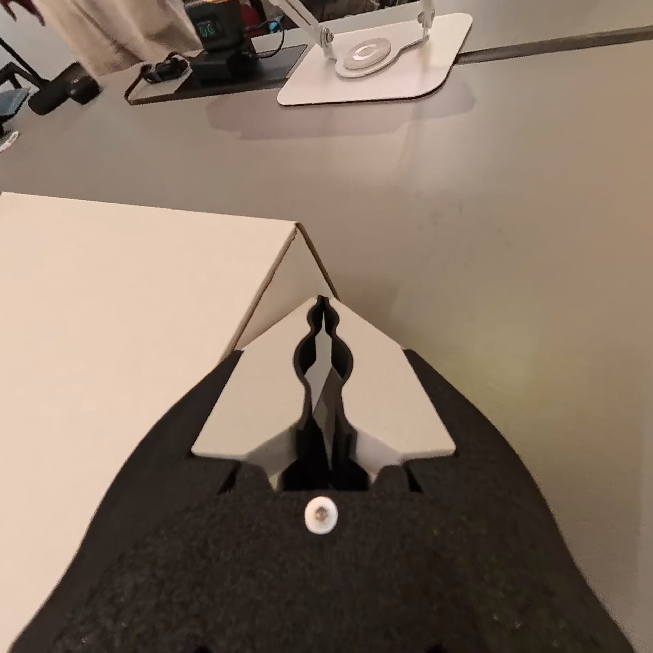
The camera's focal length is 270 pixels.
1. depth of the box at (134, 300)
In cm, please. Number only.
13.4
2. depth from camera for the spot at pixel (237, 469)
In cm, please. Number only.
6.1
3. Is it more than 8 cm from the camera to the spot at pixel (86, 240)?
Yep
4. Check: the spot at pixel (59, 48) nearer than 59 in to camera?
Nope
